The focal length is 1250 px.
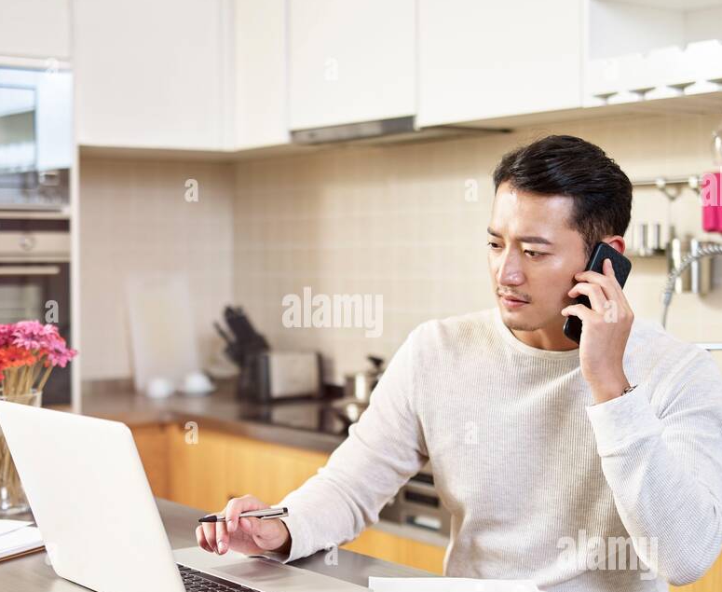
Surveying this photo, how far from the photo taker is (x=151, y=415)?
12.9ft

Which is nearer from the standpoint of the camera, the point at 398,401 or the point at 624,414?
the point at 624,414

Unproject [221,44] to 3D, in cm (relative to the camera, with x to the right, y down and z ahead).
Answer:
(-45, -81, 409)

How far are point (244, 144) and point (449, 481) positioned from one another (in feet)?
7.71

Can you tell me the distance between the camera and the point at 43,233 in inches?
145

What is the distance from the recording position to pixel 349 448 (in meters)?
1.99

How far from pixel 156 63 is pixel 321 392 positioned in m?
1.20

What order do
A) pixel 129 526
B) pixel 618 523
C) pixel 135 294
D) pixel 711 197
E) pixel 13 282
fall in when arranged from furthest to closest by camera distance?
pixel 135 294 → pixel 13 282 → pixel 711 197 → pixel 618 523 → pixel 129 526

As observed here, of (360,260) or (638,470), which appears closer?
(638,470)

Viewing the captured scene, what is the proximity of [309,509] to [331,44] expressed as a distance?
2.14 m

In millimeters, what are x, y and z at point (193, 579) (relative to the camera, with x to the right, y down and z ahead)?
(-218, 369, 1615)

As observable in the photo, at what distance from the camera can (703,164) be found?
3016mm

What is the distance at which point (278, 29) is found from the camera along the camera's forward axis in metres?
3.91

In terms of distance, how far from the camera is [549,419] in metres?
1.88

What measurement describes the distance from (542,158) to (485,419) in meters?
0.41

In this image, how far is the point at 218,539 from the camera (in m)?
1.71

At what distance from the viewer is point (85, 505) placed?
1489 millimetres

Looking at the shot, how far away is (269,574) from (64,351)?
2.30ft

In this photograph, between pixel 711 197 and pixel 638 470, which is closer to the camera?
pixel 638 470

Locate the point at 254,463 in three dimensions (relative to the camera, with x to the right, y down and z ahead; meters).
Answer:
(-0.31, 0.48, 3.60)

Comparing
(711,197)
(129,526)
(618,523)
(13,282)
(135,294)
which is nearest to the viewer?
(129,526)

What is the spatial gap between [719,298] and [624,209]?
1.22m

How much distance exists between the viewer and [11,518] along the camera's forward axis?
6.85 ft
